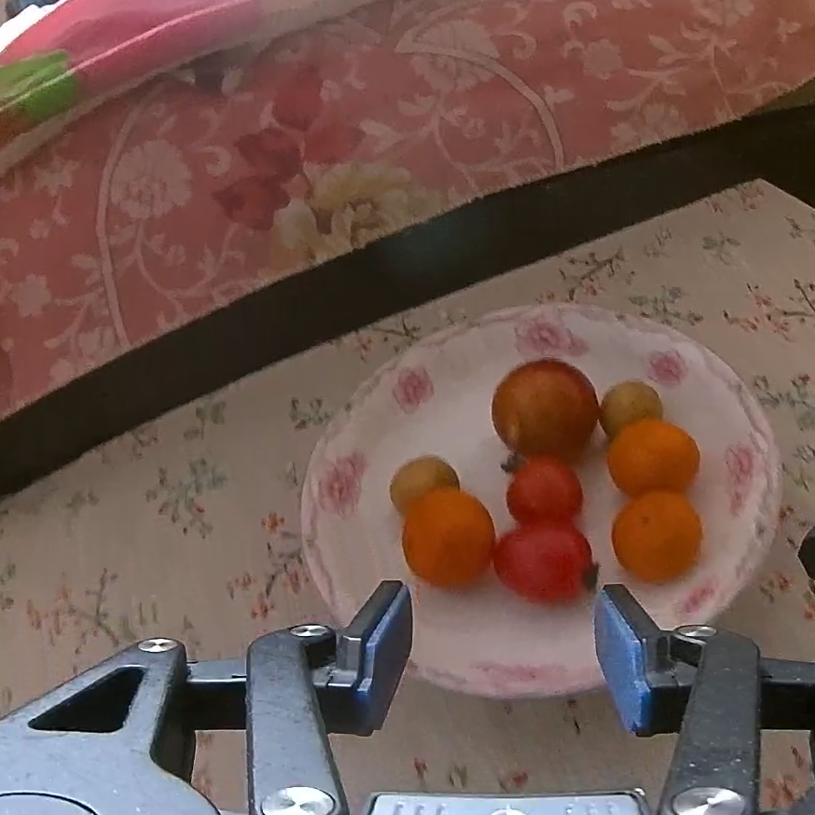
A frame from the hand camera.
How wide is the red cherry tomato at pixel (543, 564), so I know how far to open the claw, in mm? 34 millimeters
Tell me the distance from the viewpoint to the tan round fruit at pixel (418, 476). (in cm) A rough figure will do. 27 centimeters
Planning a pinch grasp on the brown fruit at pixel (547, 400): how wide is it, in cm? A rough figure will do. 4 centimeters
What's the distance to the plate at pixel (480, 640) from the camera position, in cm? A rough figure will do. 24 centimeters
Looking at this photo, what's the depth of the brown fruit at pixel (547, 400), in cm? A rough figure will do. 27 centimeters
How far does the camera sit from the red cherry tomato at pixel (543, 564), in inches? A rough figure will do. 9 inches
